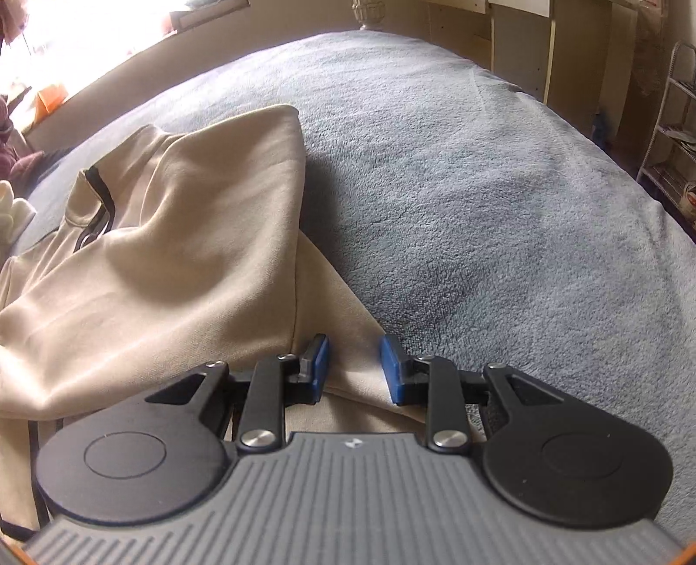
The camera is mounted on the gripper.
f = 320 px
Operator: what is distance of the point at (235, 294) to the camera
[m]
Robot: 0.14 m
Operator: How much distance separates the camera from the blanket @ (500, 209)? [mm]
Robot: 202 mm
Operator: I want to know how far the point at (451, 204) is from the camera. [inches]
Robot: 8 in
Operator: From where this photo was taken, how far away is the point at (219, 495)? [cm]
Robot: 4 cm
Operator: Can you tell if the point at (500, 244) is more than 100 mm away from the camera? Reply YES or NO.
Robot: YES
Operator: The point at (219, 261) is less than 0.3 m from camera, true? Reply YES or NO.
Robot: YES
